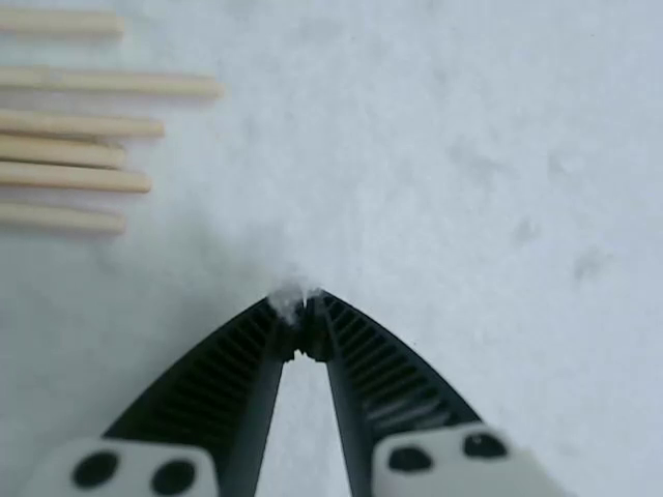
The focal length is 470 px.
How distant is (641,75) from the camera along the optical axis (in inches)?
7.02

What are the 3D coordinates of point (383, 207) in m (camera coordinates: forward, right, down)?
(0.146, 0.018, -0.010)

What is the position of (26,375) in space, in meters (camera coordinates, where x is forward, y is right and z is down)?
(0.120, -0.076, 0.034)

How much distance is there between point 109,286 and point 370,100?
0.302 ft

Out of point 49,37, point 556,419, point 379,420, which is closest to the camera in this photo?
point 379,420

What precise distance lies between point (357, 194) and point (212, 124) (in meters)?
0.047

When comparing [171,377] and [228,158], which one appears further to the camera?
[228,158]

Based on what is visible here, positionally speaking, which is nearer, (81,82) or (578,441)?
(81,82)

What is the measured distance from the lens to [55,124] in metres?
0.119

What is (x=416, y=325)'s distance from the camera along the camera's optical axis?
0.147 metres

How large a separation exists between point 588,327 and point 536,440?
0.142 ft

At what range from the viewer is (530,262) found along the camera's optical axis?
160 millimetres

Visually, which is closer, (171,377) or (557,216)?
(171,377)

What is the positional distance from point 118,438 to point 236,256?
0.061 meters

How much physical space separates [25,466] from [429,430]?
10.4cm

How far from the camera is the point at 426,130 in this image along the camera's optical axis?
150mm

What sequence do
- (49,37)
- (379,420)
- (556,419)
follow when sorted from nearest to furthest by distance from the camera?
(379,420) < (49,37) < (556,419)

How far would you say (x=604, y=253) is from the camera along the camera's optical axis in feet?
0.556

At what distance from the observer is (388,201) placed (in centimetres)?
14.6

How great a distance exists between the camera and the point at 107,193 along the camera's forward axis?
0.124 m

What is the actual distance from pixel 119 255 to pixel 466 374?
0.363ft

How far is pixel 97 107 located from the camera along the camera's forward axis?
12.2cm

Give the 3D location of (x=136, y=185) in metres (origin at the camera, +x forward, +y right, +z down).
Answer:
(0.123, -0.049, -0.014)
